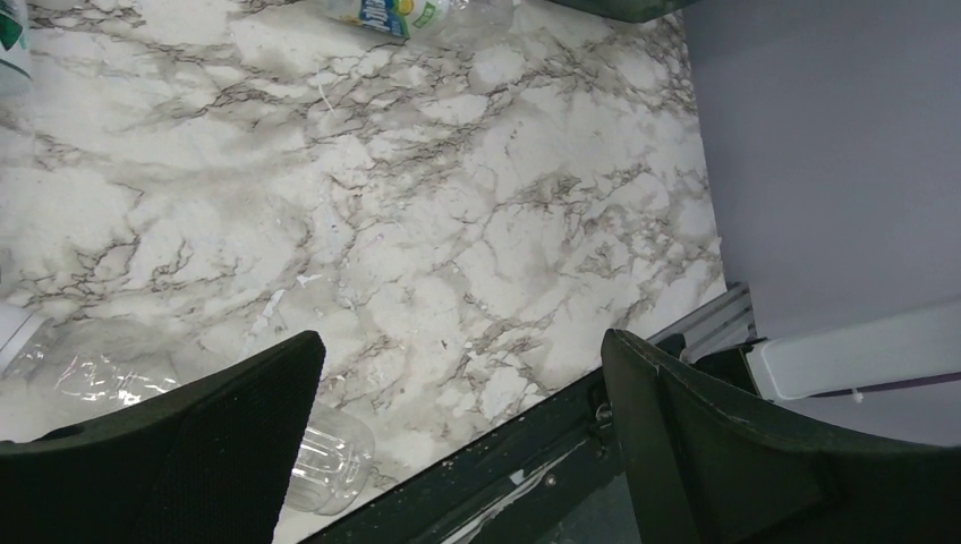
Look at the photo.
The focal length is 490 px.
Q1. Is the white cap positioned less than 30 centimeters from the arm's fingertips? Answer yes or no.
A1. yes

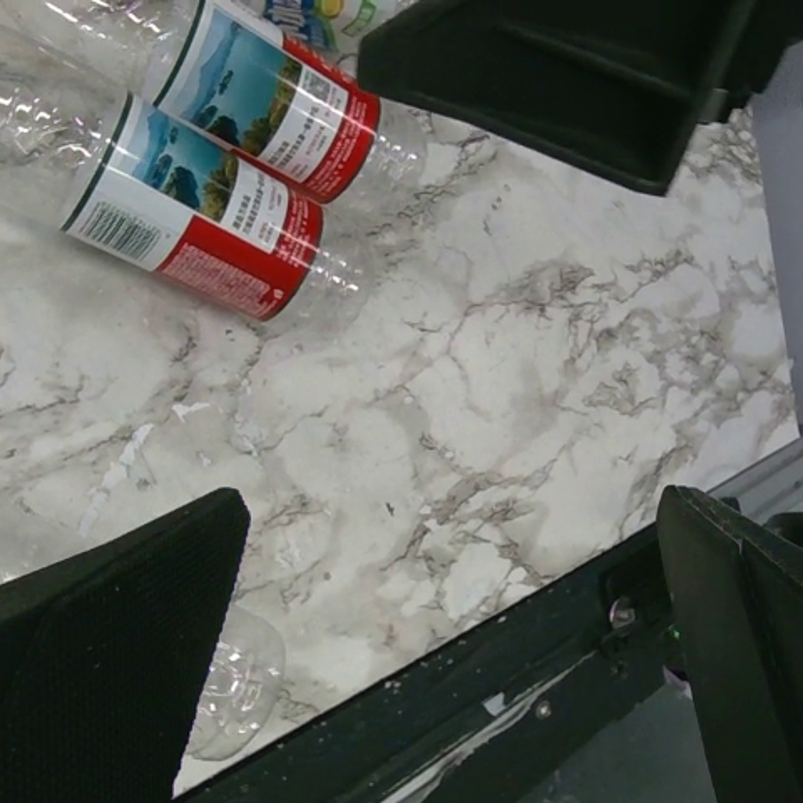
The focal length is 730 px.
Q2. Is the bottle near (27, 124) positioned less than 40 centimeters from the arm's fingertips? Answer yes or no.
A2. yes

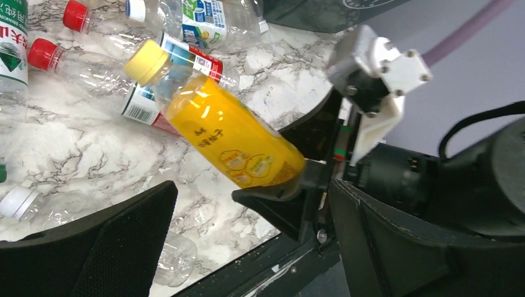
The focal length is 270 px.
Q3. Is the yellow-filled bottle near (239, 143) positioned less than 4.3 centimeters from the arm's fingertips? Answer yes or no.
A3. no

